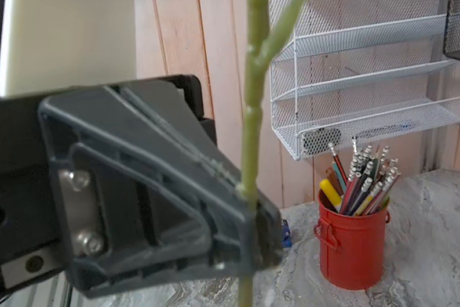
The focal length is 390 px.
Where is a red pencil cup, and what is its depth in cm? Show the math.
Location: (350, 237)
Endpoints: (318, 238), (383, 246)
Apparent size = √((383 − 318)² + (246 − 238)²) = 65 px
Actual size ≈ 8.9 cm
Depth = focal length × actual size ÷ apparent size = 390 × 8.9 ÷ 65 = 53.4 cm
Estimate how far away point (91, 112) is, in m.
0.116
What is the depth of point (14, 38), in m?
0.129
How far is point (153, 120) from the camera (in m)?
0.117
